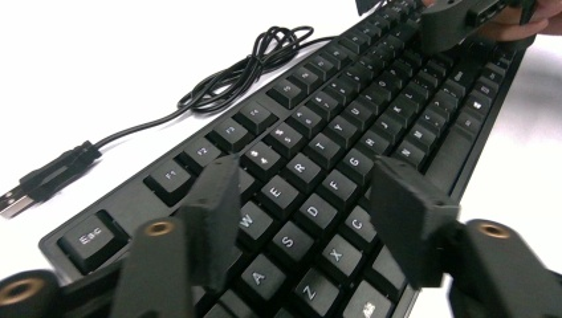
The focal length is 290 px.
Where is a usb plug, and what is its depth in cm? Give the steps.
Pixel: (45, 180)
Edge pixels: (41, 167), (55, 191)
Size in the image = sqrt((55 - 41)^2 + (191 - 167)^2) = 28 px
True size ≈ 1.3 cm
Distance from the camera = focal length * true size / size in the image = 290 * 1.3 / 28 = 13.5 cm
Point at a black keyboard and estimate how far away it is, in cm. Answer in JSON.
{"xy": [371, 100], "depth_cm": 18.3}
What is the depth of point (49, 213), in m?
0.133
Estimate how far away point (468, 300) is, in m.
0.059
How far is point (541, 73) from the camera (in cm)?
26.8
